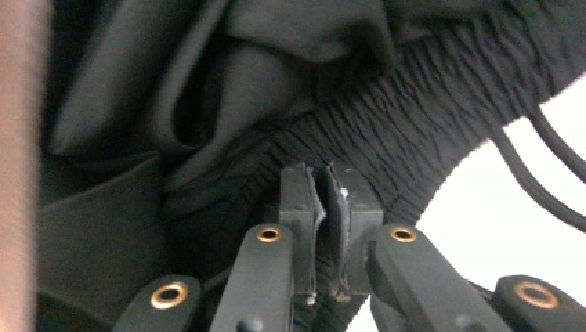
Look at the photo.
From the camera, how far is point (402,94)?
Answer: Point (402,94) sits about 11.6 centimeters away.
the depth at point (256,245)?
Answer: About 6.6 centimeters from the camera.
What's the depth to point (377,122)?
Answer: The depth is 11.8 centimeters.
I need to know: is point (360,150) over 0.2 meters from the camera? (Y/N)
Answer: N
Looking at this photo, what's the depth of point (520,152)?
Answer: The camera is 11.9 centimeters from point (520,152).
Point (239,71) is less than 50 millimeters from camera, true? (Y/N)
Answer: N
